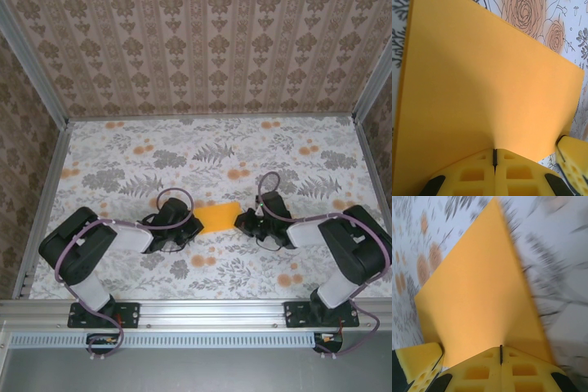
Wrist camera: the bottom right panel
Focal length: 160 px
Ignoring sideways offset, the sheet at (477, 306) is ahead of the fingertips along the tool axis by 2.4 cm.
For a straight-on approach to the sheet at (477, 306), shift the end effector 1.5 cm left and 1.9 cm up.
